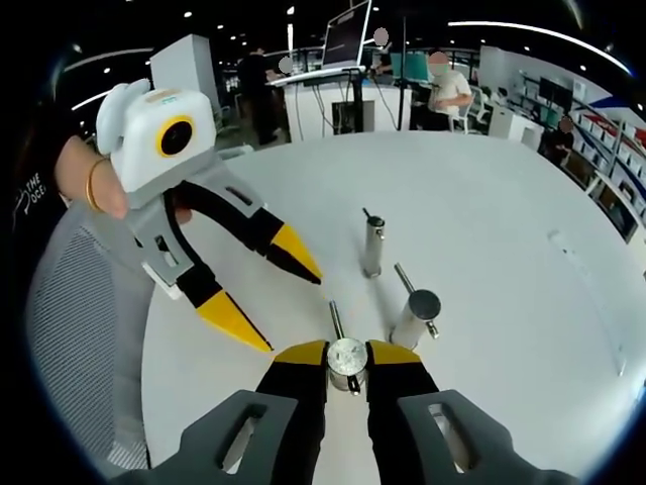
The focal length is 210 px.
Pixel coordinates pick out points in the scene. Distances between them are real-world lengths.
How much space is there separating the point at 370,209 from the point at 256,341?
207 mm

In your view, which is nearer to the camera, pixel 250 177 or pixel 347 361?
pixel 347 361

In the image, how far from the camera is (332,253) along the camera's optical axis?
8.63 inches

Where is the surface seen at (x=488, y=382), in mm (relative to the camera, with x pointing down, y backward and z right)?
(110, -113, 123)

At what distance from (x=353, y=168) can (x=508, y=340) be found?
12.99 inches

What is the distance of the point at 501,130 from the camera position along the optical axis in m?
1.983

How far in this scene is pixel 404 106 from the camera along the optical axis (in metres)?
1.630

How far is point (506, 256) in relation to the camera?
0.650 feet

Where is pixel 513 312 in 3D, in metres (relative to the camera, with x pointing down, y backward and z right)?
(0.065, -0.150, 0.176)

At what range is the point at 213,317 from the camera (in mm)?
99

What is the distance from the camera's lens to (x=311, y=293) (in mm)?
187

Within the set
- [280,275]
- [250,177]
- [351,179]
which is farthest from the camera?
[250,177]

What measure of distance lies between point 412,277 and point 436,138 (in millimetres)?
459

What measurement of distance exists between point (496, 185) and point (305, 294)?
387mm

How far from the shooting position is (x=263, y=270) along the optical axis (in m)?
0.208

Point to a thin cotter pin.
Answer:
[333,318]

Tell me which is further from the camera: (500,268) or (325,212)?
(325,212)

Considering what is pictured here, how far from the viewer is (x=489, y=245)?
0.697ft
